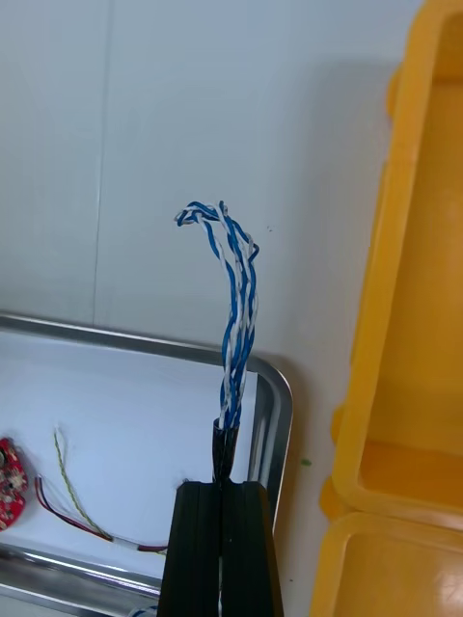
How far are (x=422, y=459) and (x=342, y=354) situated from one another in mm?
96

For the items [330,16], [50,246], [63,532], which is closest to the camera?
[330,16]

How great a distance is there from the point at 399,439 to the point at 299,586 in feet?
0.522

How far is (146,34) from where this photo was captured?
288 mm

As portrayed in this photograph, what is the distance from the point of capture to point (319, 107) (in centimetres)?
27.7

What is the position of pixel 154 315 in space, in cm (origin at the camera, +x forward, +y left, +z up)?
(31.5, 5.7, -0.6)

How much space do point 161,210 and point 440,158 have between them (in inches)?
8.19

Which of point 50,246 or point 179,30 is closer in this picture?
point 179,30

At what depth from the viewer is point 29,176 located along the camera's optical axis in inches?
12.52

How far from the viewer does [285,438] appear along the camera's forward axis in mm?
281

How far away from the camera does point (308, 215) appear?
28.8cm

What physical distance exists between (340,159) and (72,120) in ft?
0.703

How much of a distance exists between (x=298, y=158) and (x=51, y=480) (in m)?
0.352

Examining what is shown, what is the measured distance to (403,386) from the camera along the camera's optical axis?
0.950 ft

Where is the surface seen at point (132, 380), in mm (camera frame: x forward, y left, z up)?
(322, 77, -61)

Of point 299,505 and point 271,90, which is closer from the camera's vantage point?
point 271,90

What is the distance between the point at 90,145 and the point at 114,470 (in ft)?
0.916

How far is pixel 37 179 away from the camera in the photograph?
0.317m

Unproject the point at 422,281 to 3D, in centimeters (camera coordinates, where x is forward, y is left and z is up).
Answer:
(27.8, -14.6, 2.0)

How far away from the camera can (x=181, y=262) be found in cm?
30.7

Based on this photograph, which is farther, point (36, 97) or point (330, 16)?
point (36, 97)

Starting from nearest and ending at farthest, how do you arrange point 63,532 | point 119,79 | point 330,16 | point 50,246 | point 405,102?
1. point 405,102
2. point 330,16
3. point 119,79
4. point 50,246
5. point 63,532

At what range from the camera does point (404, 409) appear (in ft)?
0.957
